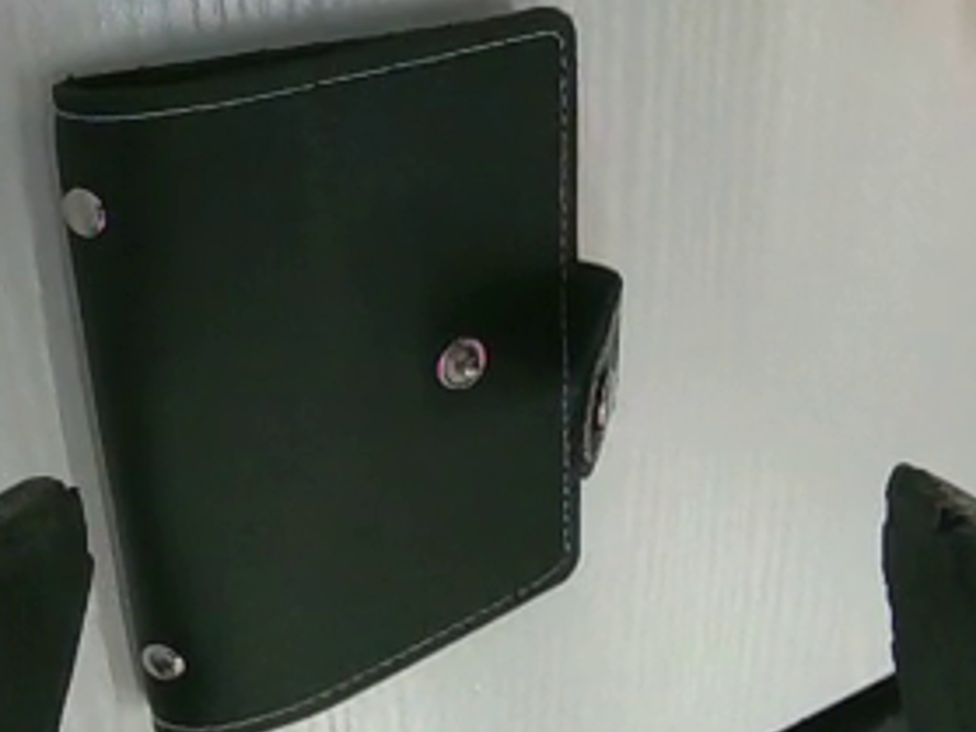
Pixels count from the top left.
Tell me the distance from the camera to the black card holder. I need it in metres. Roughly 0.202 metres from the viewpoint.
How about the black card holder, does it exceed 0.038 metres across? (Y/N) Y
